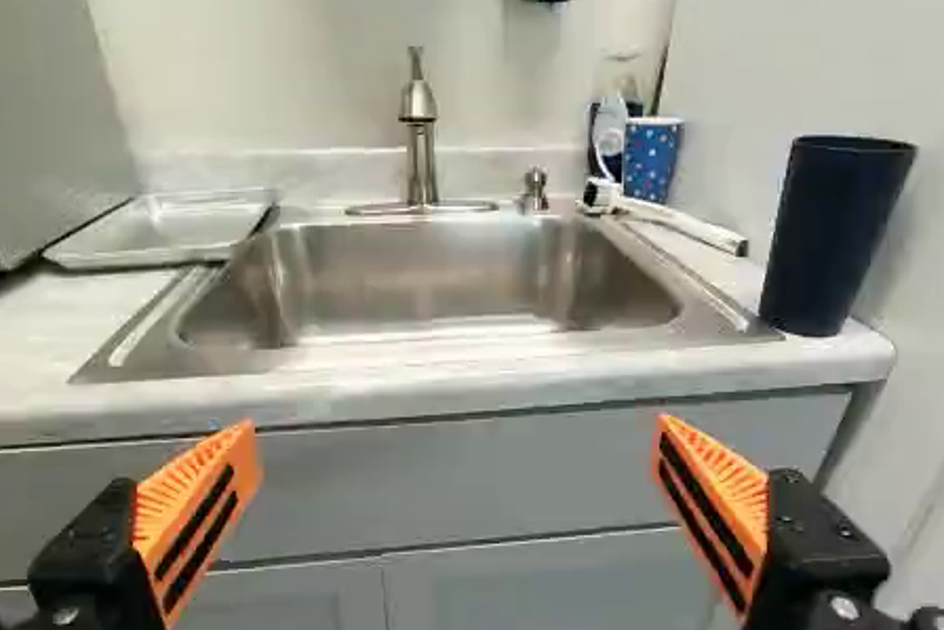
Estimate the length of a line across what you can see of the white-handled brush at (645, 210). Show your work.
Actual span ≈ 25.3 cm
Edges: (584, 193), (745, 239)
Span in pixels = √((745 − 584)² + (239 − 193)²) = 167 px
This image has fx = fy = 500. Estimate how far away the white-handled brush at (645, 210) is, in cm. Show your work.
Depth = focal length × actual span / span in pixels = 500 × 25.3 / 167 = 75.7 cm
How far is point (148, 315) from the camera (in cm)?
51.6
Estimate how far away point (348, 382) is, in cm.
41.4
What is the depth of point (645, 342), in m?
0.463
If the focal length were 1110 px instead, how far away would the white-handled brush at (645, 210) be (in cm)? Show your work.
Depth = focal length × actual span / span in pixels = 1110 × 25.3 / 167 = 168.2 cm
